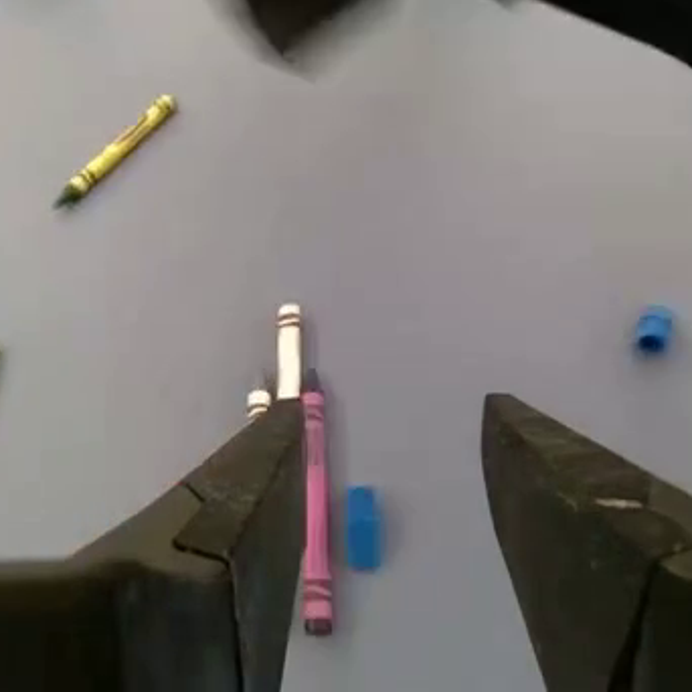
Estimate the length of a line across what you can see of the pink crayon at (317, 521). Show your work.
Real size ≈ 8.9 cm
Edge pixels: (317, 375), (317, 634)
Size in the image = 634 - 375 = 259 px
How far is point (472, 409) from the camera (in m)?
0.23
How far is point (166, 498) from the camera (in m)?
0.07
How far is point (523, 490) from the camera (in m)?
0.09
